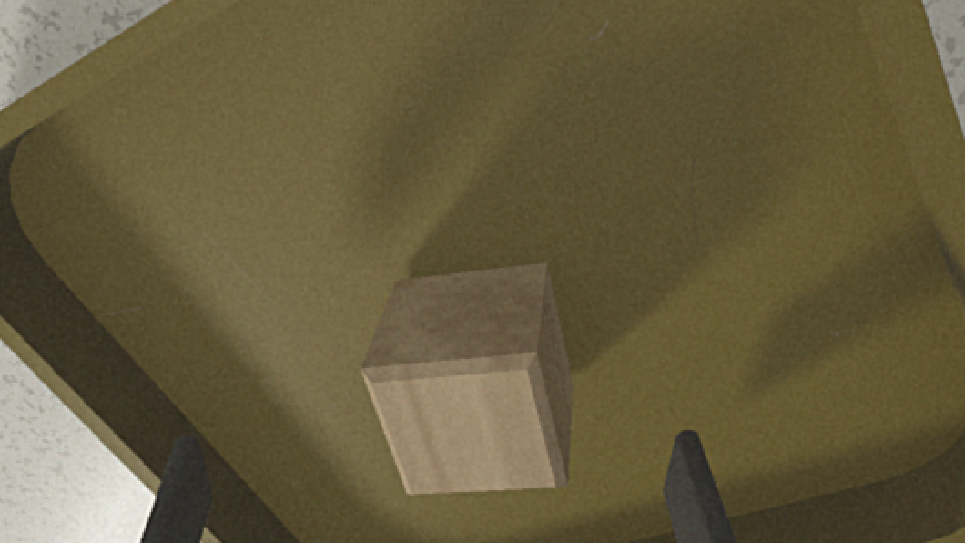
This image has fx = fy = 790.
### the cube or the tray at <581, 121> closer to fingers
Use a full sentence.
When the cube and the tray are compared by distance to the fingertips, the closer is the cube.

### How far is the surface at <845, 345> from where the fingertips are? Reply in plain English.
Straight-line range from the fingertips to the surface at <845, 345>: 5.7 cm.

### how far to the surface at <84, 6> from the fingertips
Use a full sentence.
The gap from the gripper tips to the surface at <84, 6> is around 7.6 cm.

